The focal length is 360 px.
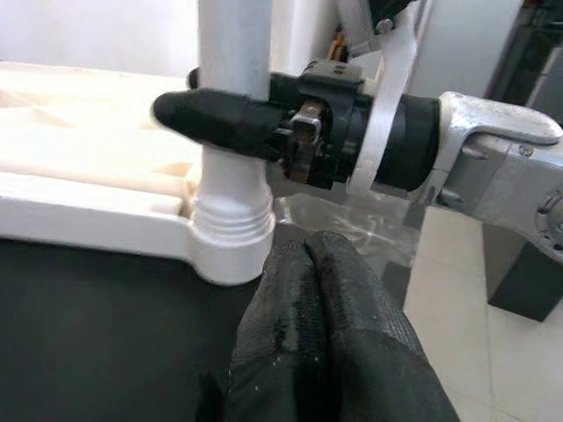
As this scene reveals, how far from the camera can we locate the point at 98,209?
24.5 cm

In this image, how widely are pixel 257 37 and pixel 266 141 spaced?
48mm

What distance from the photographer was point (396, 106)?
156mm

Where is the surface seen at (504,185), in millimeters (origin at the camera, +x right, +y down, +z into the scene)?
(98, -12, 159)

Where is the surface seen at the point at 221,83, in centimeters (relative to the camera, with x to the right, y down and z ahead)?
(-3.0, -6.3, 17.3)

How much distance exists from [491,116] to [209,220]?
16.3cm

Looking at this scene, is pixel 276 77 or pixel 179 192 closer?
pixel 276 77

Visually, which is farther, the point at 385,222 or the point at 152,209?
the point at 385,222

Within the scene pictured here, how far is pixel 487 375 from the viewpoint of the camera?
0.967m

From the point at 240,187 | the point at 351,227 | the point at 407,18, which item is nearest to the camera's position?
the point at 407,18

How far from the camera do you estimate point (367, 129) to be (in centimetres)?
15.9

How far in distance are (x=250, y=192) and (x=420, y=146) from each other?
10.3 cm

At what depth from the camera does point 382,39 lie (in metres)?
0.150

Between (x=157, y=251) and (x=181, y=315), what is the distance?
0.049 metres

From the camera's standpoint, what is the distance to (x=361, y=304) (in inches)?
2.50

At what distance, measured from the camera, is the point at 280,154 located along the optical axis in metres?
0.171

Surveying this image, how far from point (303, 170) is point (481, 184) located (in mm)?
82

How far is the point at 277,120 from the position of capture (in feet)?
0.533

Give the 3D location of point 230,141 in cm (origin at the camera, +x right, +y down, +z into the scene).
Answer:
(-2.5, -3.4, 17.0)

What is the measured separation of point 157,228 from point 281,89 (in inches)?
5.15

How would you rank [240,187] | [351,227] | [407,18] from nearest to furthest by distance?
1. [407,18]
2. [240,187]
3. [351,227]

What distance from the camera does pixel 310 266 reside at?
0.252ft

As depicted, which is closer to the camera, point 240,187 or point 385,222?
point 240,187
